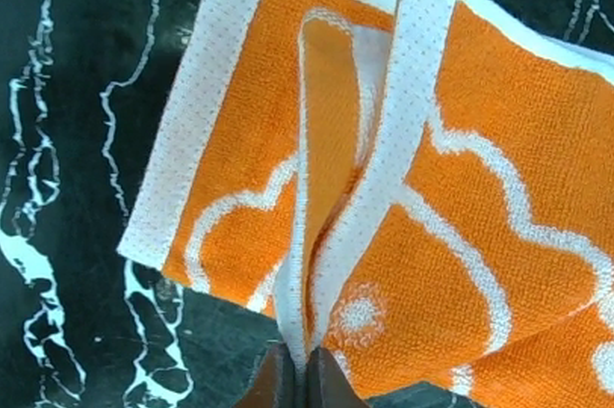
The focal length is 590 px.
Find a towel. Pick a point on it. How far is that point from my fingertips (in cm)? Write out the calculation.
Where the fingertips would meet: at (301, 361), depth: about 14.9 cm
Towel: at (508, 216), depth: about 18.2 cm
Forward = object depth - fingertip depth = 18.2 - 14.9 = 3.3 cm
Right of the fingertips: about 6.3 cm
Down from the fingertips: about -4.0 cm
Total distance = sqrt(forward^2 + right^2 + down^2) = sqrt(3.3^2 + 6.3^2 + (-4.0)^2) = 8.2 cm
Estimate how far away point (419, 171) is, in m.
0.180
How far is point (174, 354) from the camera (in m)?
0.250
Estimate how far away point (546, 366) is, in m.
0.205
